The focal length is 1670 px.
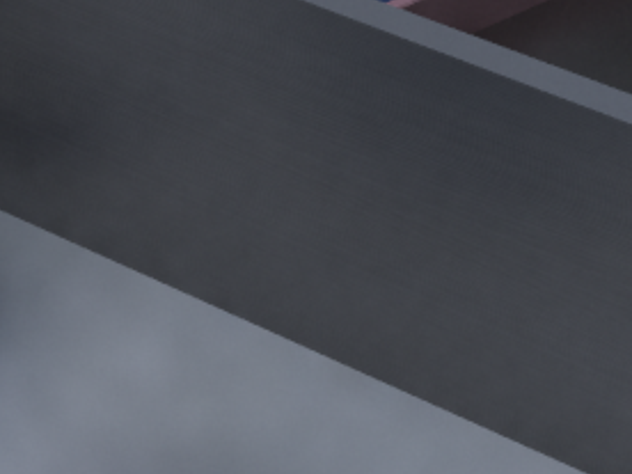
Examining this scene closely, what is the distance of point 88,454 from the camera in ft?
1.773

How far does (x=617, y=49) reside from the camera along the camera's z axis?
59.1 cm

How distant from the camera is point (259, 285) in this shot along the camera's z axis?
0.520m

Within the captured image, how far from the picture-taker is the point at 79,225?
21.71 inches
